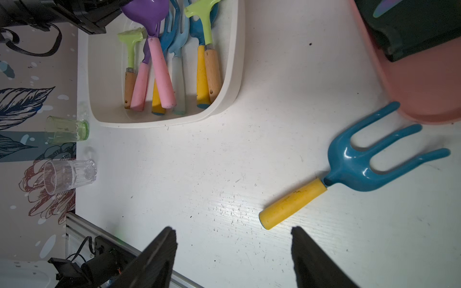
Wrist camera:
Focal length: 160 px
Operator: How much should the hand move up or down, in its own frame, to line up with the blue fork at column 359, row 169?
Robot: 0.029 m down
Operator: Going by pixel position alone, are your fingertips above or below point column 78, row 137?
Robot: below
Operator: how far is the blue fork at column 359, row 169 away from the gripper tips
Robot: approx. 0.189 m
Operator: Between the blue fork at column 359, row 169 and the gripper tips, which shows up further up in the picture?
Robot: the blue fork at column 359, row 169
